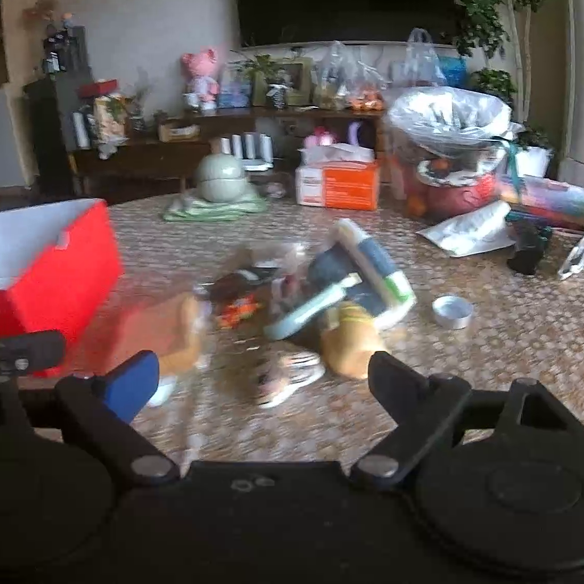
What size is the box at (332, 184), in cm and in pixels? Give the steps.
True size ≈ 13.5 cm
Opposite edges: (295, 184), (379, 186)
Size in pixels = √((379 - 295)² + (186 - 184)²) = 84 px
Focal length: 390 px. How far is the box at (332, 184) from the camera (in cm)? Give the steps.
Depth = focal length · true size / size in pixels = 390 · 13.5 / 84 = 62.7 cm
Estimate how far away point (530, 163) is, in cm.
130.4
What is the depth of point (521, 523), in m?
0.036
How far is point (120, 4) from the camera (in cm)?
196.1
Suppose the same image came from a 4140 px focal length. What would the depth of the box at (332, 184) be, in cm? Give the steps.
Depth = focal length · true size / size in pixels = 4140 · 13.5 / 84 = 665.4 cm
